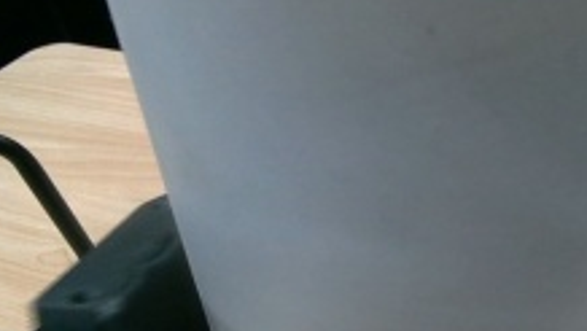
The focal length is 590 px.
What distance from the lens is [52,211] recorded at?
0.204m

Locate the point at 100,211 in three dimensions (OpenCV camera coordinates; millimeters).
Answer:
(-105, 26, 350)

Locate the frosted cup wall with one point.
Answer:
(421, 157)

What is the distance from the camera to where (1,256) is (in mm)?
335

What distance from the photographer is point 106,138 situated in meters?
0.407

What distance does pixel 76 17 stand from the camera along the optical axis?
134.9 cm

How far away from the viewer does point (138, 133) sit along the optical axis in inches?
15.97

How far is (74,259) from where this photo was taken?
323 mm

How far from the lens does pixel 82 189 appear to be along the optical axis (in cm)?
36.8

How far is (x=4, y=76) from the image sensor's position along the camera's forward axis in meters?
0.502
